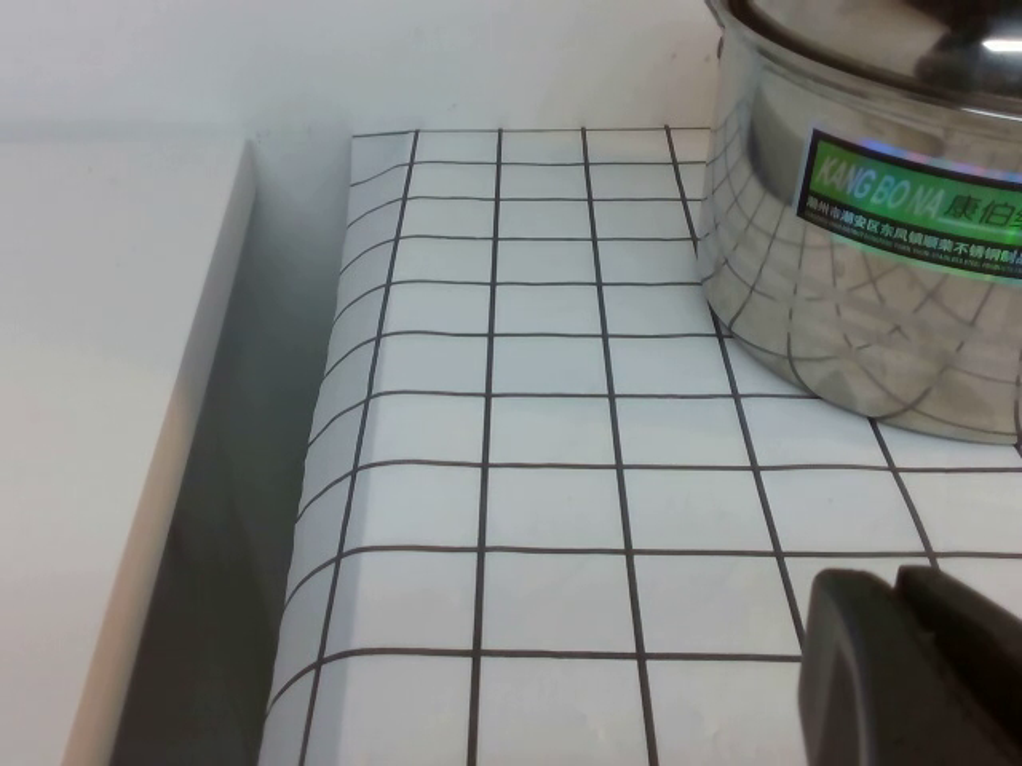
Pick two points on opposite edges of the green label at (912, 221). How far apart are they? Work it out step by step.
Actual size ≈ 3.0 cm
Opposite edges: (904, 256), (927, 164)
Size in the image = √((927 − 904)² + (256 − 164)²) = 95 px
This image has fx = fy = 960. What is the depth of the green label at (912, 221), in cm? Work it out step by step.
Distance = focal length × actual size ÷ size in the image = 960 × 3.0 ÷ 95 = 30.3 cm
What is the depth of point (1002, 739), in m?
0.077
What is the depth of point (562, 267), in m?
0.408
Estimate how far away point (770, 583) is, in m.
0.288
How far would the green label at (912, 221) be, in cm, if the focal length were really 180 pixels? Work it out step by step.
Distance = focal length × actual size ÷ size in the image = 180 × 3.0 ÷ 95 = 5.7 cm
